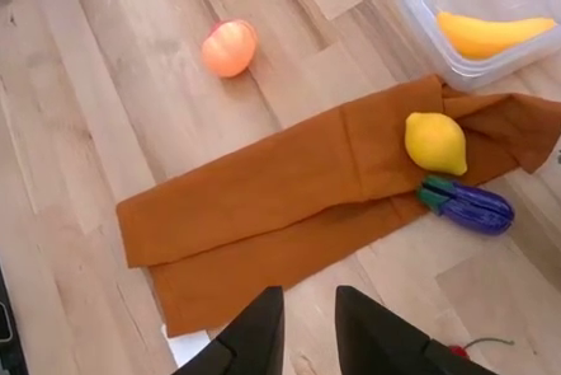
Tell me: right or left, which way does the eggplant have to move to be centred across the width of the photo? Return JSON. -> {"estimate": "left"}
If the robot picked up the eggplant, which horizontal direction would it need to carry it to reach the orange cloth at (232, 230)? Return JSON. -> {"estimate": "left"}
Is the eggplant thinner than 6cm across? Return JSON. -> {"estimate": true}
